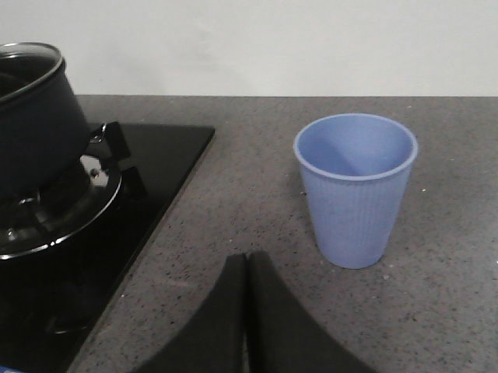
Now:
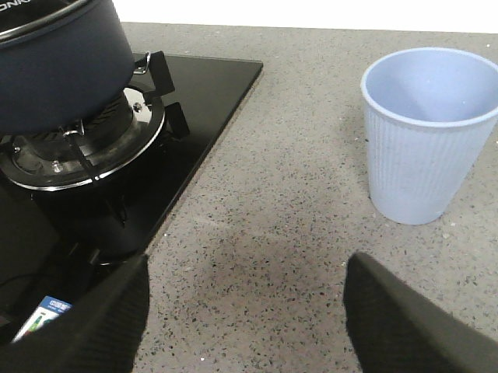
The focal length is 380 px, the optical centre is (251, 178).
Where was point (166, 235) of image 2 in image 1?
[124, 295]
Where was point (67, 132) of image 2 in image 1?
[23, 200]
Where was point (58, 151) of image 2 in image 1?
[13, 219]
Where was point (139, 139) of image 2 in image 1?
[96, 203]
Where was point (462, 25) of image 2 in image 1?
[386, 91]
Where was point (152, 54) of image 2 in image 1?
[107, 124]
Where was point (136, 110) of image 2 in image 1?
[93, 176]
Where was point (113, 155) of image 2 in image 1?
[69, 220]
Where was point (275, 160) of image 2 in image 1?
[228, 216]
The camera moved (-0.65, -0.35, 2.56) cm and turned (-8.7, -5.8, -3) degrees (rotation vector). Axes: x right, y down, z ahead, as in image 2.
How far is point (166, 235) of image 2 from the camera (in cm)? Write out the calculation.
Match in image 1: (124, 295)
Lens distortion: small
With the camera's turn undone = (124, 295) rotated by (8.7, 5.8, 3) degrees = (165, 227)
Disparity in y = 227 - 235 = -8 px, too small to triangulate
Depth by eye ≈ 31.9 cm
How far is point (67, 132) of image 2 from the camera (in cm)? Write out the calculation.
Match in image 1: (23, 200)
Lens distortion: small
With the camera's turn undone = (23, 200) rotated by (8.7, 5.8, 3) degrees = (72, 132)
Disparity in x = 72 - 67 = 5 px, too small to triangulate
Depth by eye ≈ 33.4 cm
